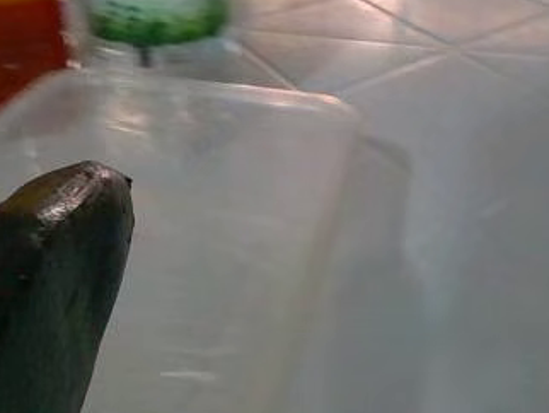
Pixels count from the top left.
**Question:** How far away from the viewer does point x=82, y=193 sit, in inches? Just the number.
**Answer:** 3.5

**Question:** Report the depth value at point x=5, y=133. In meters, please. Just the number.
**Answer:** 0.294

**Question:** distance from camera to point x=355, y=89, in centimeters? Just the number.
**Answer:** 34.3

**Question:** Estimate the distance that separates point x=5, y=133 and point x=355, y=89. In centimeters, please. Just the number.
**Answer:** 16.5

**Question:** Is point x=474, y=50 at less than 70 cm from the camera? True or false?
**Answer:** true

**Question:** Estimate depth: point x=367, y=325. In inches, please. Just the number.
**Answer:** 8.2

